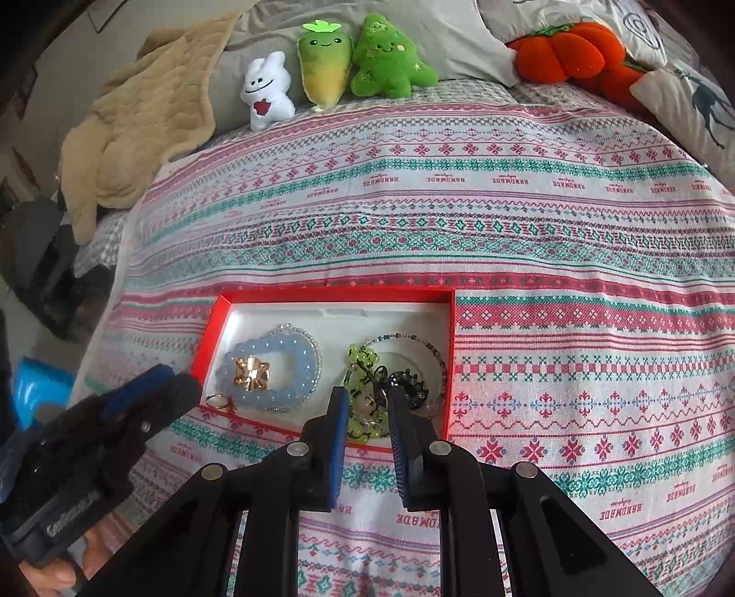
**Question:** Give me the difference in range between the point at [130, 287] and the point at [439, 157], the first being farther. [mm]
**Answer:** The point at [130, 287] is farther by 67 millimeters.

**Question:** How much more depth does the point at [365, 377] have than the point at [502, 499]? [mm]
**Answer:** Estimated 100 millimeters.

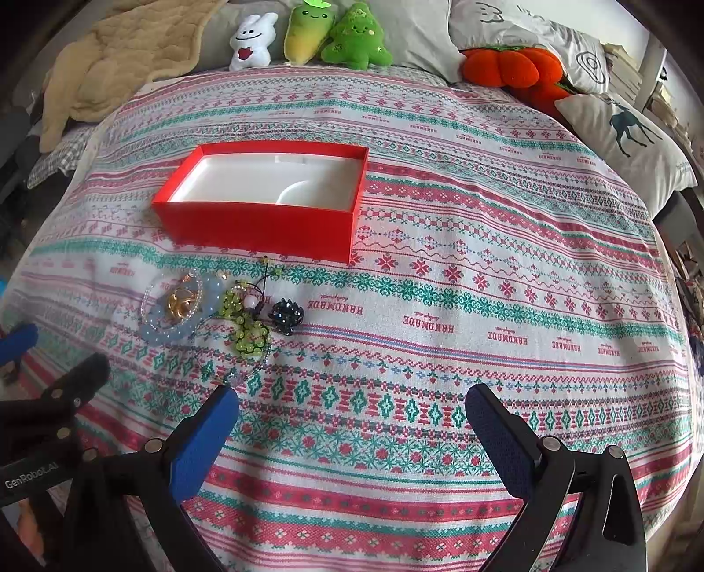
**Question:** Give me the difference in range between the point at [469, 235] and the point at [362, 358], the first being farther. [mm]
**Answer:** The point at [469, 235] is farther by 52 millimeters.

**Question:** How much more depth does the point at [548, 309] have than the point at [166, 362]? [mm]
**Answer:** Estimated 44 millimeters.

